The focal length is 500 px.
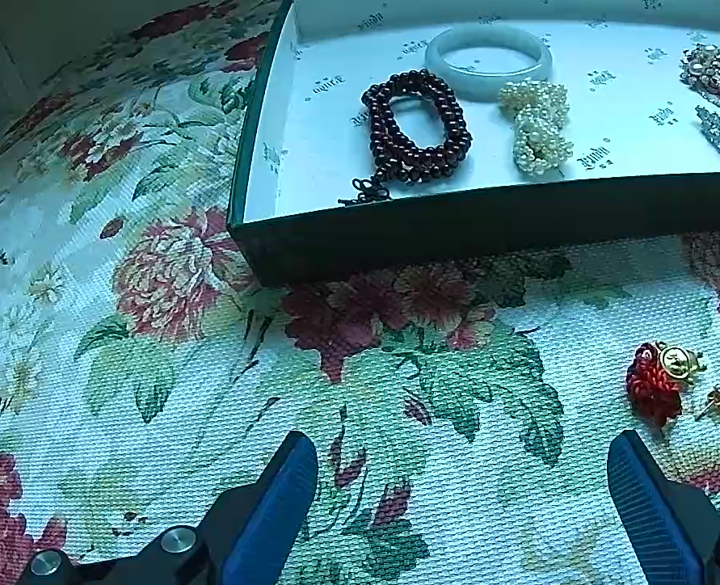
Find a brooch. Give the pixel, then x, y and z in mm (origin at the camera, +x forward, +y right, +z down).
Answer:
(717, 72), at (211, 196, -132)

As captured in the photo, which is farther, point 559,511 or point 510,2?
point 510,2

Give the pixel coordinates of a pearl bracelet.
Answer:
(537, 124)

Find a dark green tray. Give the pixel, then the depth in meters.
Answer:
(545, 221), 0.162 meters

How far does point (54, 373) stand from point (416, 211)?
167mm

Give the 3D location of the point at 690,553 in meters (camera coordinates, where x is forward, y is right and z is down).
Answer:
(0.061, 0.053, 0.044)

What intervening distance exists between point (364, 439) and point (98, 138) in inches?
10.50

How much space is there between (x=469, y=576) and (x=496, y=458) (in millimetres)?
37

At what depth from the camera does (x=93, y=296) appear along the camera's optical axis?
0.205 metres

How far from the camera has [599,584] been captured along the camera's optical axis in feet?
0.361

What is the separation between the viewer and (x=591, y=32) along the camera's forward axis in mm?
265

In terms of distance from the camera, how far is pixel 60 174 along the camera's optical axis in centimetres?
27.3

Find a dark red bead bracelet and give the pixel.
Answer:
(416, 124)

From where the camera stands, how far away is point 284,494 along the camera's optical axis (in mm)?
99

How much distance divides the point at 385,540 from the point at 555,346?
0.272ft

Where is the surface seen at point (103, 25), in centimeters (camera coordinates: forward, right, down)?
(47.3, -32.1, -31.0)

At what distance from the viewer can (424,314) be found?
0.170m

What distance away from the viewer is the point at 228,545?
79 mm

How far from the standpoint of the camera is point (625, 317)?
0.510 feet

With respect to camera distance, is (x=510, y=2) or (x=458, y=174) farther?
(x=510, y=2)

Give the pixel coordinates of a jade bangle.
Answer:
[489,60]

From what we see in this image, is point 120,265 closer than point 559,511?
No
